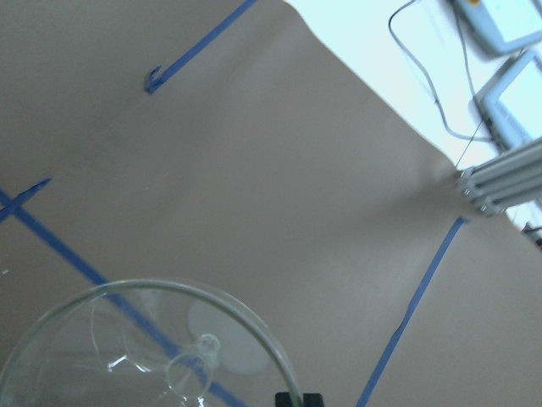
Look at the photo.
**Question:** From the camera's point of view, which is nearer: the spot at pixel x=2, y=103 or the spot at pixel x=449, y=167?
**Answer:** spot at pixel x=2, y=103

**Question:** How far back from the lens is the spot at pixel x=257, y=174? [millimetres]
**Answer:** 451

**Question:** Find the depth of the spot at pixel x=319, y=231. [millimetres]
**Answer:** 457

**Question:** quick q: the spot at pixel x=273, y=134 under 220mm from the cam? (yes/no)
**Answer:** no

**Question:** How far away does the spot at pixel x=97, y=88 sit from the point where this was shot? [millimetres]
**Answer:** 420

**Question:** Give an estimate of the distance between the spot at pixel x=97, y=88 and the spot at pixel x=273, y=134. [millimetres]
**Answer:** 199

